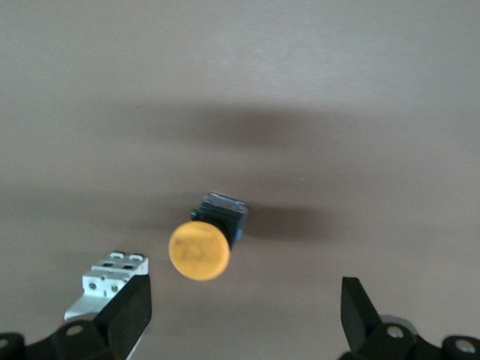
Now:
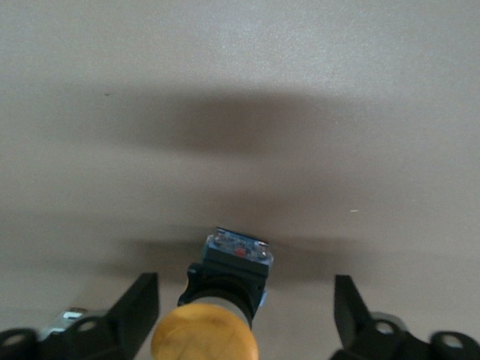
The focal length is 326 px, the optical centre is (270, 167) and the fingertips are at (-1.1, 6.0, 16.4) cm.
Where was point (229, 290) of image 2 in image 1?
[216, 222]
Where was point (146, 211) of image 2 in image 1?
[166, 184]
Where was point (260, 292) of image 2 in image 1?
[236, 227]
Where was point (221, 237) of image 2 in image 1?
[213, 197]
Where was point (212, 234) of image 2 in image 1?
[207, 196]
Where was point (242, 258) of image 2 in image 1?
[226, 208]
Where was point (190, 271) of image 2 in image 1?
[192, 214]
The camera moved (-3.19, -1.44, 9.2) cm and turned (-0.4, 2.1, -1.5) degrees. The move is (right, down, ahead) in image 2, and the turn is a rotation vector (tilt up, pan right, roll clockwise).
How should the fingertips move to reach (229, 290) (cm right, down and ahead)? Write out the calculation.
Same point in image 1: (216, 222)
Lens distortion: small
With the camera's turn undone = (216, 222) rotated by (0.4, -2.1, 1.5) degrees = (202, 218)
Parallax in y = 218 - 290 = -72 px
Pixels from centre = 218 - 167 = 51 px
Depth = (focal length * move down - pixels from centre * move ahead) / parallax = (326 * (-1.44) - 51 * 9.2) / (-72) = (-469.44 - 469.2) / (-72) = -938.64 / (-72) = 13.0 cm
Right of the camera = (x - centre x) * depth / focal length = (229 - 270) * 13.0 / 326 = -1.6 cm
Down from the camera = (y - centre y) * depth / focal length = (290 - 167) * 13.0 / 326 = 4.9 cm
From the fingertips = (right, down, depth) - fingertips = (-1.6, 4.9, 13.0) - (-1.1, 6.0, 16.4) = (-0.5, -1.1, -3.4) cm
Between the fingers? maybe
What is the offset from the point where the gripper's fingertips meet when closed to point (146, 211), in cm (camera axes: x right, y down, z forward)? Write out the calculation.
Same point in image 1: (166, 184)
Lens distortion: small
With the camera's turn undone = (166, 184) rotated by (0.4, -2.1, 1.5) degrees = (152, 179)
Parallax in y = 179 - 211 = -32 px
Pixels from centre = 179 - 167 = 12 px
Depth = (focal length * move down - pixels from centre * move ahead) / parallax = (326 * (-1.44) - 12 * 9.2) / (-32) = (-469.44 - 110.4) / (-32) = -579.84 / (-32) = 18.1 cm
Right of the camera = (x - centre x) * depth / focal length = (146 - 270) * 18.1 / 326 = -6.9 cm
Down from the camera = (y - centre y) * depth / focal length = (211 - 167) * 18.1 / 326 = 2.4 cm
From the fingertips = (right, down, depth) - fingertips = (-6.9, 2.4, 18.1) - (-1.1, 6.0, 16.4) = (-5.8, -3.6, 1.7) cm
Between the fingers? no
